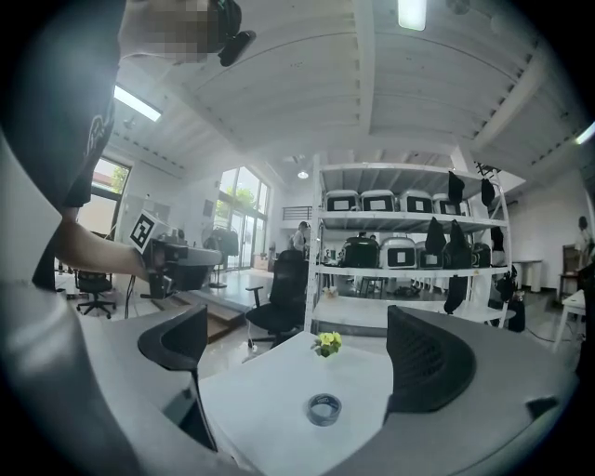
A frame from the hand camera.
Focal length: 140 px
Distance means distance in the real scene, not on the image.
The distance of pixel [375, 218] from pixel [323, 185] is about 26.2 in.
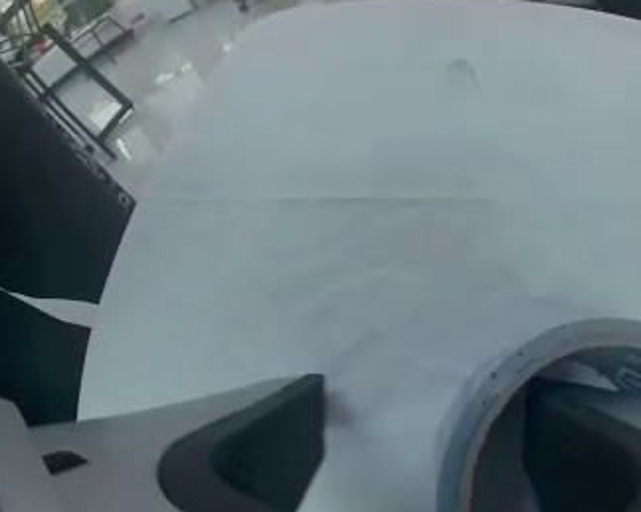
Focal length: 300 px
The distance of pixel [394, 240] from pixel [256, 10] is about 101.1 in.
